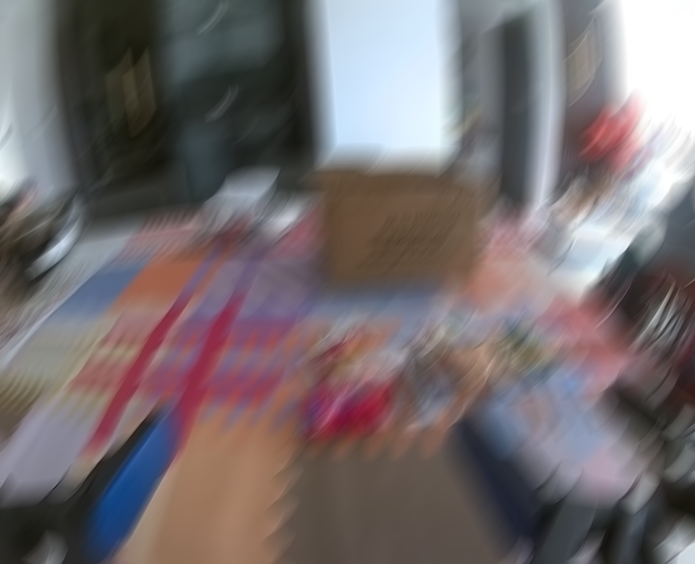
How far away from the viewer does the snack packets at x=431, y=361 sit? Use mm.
332
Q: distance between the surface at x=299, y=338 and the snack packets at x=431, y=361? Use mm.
151
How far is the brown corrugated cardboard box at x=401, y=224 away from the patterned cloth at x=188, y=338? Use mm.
305
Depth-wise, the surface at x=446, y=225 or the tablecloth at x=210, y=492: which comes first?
tablecloth at x=210, y=492
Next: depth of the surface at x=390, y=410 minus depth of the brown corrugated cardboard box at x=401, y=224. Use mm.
-136
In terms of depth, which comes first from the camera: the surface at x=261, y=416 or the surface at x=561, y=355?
surface at x=261, y=416
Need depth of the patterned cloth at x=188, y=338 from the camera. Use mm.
379
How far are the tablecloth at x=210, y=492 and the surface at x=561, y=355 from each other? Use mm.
399
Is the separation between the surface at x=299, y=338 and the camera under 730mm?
yes
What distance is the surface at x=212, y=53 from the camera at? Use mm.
1304
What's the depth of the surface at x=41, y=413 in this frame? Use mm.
249
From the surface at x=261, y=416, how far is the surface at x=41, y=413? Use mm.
286
